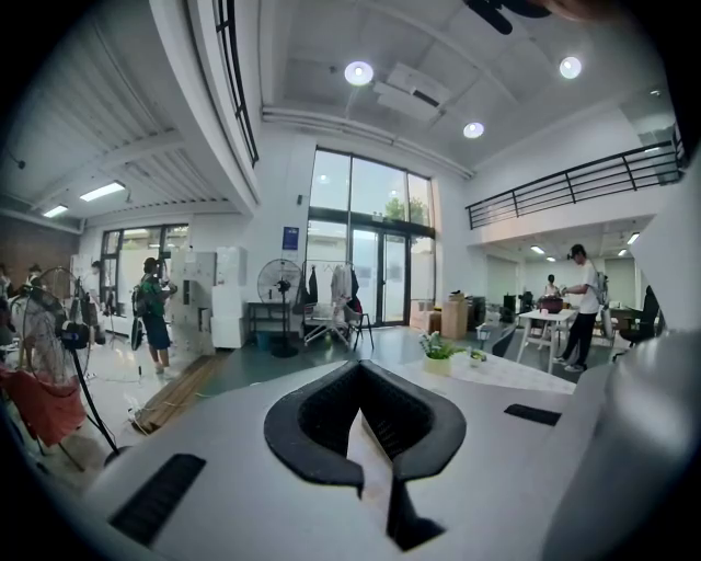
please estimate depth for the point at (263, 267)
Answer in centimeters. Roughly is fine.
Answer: 280 cm
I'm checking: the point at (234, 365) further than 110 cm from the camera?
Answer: Yes
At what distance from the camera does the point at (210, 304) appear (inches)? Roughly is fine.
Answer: 88 in
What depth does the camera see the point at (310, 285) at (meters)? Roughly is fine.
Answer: 3.14 m
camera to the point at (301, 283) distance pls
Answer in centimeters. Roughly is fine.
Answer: 315 cm
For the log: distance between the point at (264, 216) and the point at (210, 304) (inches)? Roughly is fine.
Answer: 76 in
